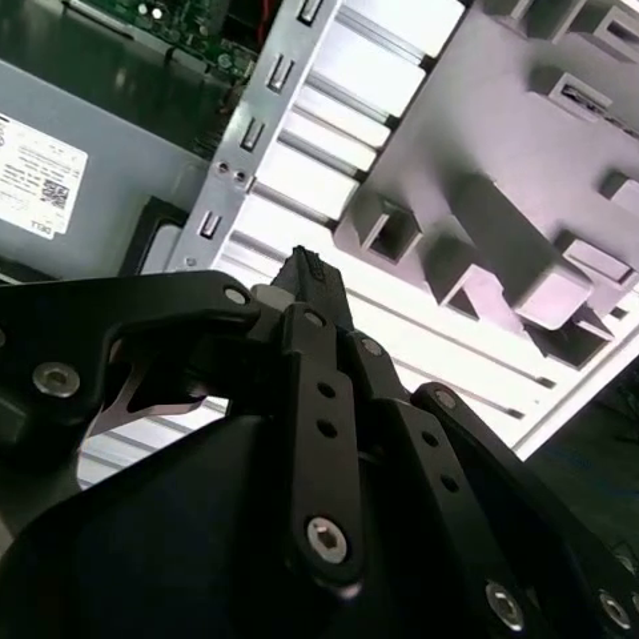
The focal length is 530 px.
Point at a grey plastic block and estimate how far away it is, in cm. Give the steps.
Pixel: (574, 96)
Edges: (535, 72), (602, 113)
Size in pixels = √((602 - 535)² + (113 - 72)²) = 79 px
Real size ≈ 4.6 cm
Distance from the camera = focal length × real size / size in pixels = 530 × 4.6 / 79 = 30.9 cm
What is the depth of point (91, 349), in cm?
8.4
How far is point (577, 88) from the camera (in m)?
0.297
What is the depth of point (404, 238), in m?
0.343
